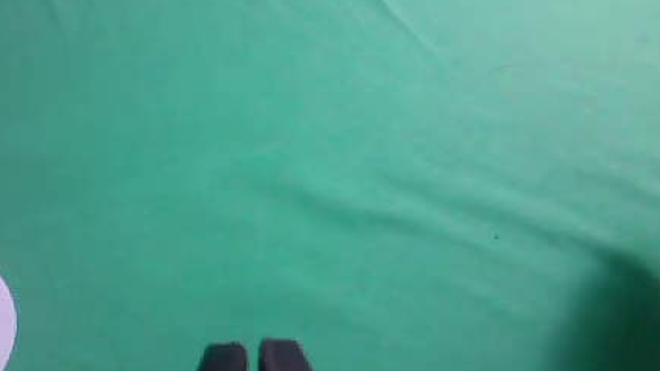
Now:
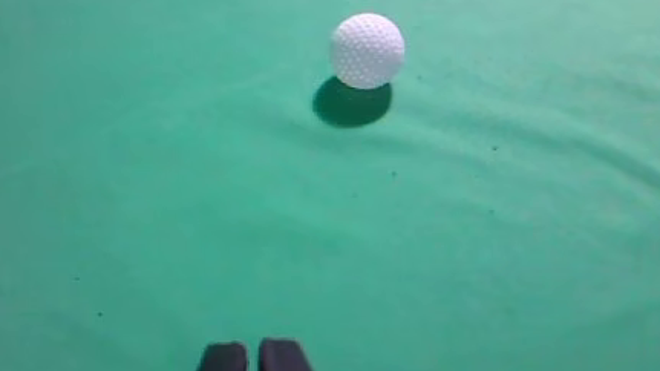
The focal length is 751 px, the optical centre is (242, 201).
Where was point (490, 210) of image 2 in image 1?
[489, 298]
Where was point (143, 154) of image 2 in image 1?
[166, 213]
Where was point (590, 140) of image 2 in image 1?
[585, 236]
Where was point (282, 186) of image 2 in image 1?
[296, 256]
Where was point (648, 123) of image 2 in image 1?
[640, 224]
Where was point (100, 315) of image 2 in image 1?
out of view
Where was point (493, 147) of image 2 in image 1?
[495, 235]
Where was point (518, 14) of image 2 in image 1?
[526, 102]
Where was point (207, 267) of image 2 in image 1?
[222, 332]
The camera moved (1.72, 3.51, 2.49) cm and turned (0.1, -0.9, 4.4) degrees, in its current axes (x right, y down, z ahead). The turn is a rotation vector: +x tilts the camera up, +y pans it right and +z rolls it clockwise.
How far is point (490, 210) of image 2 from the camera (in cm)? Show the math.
In image 1: (489, 298)
Lens distortion: small
Without the rotation = (489, 298) rotated by (-0.1, 0.9, -4.4) degrees = (509, 280)
Disparity in y = 280 - 210 = 70 px
Pixels from centre = 280 - 201 = 79 px
Depth = (focal length * move down - pixels from centre * move ahead) / disparity = (751 * 3.51 - 79 * 2.49) / 70 = (2636.01 - 196.71) / 70 = 2439.3 / 70 = 34.8 cm
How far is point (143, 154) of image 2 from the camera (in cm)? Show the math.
In image 1: (166, 213)
Lens distortion: small
Without the rotation = (166, 213) rotated by (-0.1, 0.9, -4.4) degrees = (179, 220)
Disparity in y = 220 - 154 = 66 px
Pixels from centre = 220 - 201 = 19 px
Depth = (focal length * move down - pixels from centre * move ahead) / disparity = (751 * 3.51 - 19 * 2.49) / 66 = (2636.01 - 47.31) / 66 = 2588.7 / 66 = 39.2 cm
